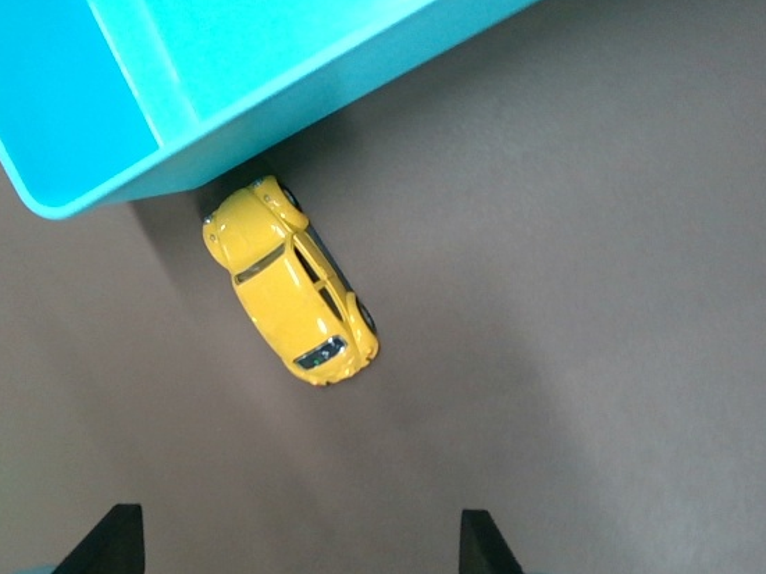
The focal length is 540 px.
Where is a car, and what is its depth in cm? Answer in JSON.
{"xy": [289, 295], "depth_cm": 24.6}
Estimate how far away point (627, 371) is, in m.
0.26
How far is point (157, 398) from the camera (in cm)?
31.0
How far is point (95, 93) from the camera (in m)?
0.24
